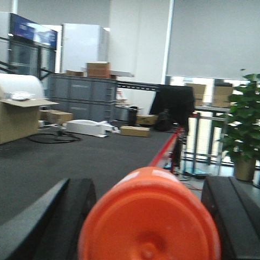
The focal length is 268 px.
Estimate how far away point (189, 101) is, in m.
2.624
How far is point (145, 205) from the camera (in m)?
0.089
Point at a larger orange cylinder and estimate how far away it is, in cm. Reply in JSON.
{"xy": [151, 228], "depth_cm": 8.8}
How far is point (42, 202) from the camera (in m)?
0.097
